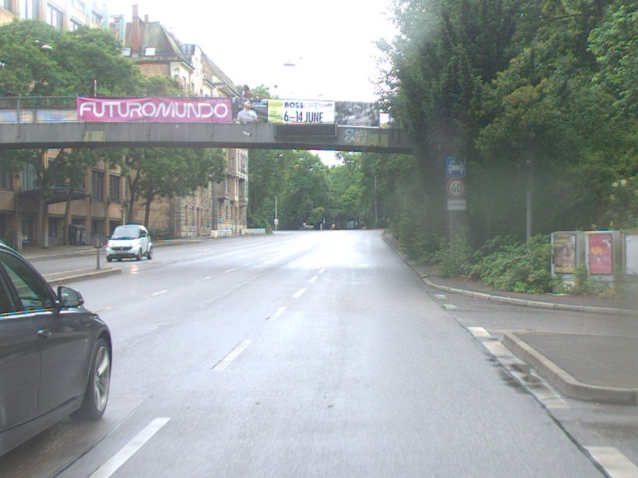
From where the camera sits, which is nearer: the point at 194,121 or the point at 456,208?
the point at 456,208

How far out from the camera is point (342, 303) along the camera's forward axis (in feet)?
69.9

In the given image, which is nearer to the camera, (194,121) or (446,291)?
(446,291)

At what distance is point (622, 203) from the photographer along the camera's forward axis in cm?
2731

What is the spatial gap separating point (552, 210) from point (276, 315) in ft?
41.0

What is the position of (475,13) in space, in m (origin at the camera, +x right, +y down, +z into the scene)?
(4.93, -6.79, 32.52)

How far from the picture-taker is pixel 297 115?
139ft

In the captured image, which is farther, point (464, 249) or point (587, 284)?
point (464, 249)

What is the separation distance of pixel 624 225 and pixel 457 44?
8857 mm

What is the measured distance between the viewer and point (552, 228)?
29.2 m

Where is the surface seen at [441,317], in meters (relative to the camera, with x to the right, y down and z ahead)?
(2.19, 1.33, 18.52)

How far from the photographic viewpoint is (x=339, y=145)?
42.6 m

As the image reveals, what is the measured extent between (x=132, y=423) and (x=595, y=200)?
21664mm

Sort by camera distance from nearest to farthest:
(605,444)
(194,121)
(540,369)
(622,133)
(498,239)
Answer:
(605,444) → (540,369) → (498,239) → (622,133) → (194,121)

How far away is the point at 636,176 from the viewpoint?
2880 centimetres

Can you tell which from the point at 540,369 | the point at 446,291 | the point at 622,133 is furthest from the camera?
the point at 622,133

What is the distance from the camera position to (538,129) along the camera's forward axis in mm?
29380

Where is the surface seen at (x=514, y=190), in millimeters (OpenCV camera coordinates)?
(6270, -1461, 33030)

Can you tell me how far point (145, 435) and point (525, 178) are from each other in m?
20.9

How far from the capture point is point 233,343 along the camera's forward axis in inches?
553

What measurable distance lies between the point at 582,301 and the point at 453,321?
568 centimetres

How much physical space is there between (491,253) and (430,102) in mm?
5309

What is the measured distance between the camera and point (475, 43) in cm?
3239
